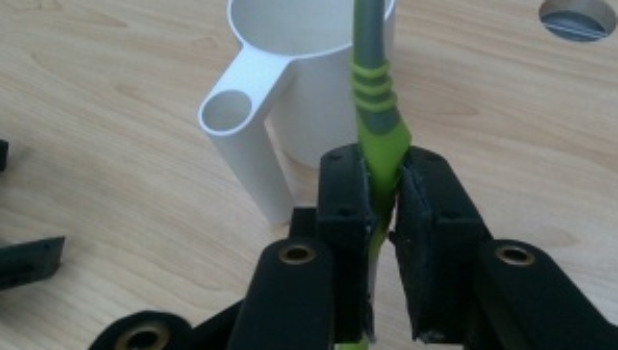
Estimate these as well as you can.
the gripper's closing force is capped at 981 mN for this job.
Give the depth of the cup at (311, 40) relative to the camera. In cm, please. approx. 25.0 cm
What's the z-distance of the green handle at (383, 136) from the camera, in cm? approx. 9.7 cm
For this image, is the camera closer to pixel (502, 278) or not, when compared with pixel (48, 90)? yes
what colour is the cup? white
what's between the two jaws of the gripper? a toothbrush is held between the jaws.
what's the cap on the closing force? 981 mN
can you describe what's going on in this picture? a black gripper is holding a green and grey toothbrush upright between its jaws. behind it, a white cup with a hollow tube-like handle stands on a light wood-grain table. there's a round hole in the table at the top right and some black parts at the left edge.
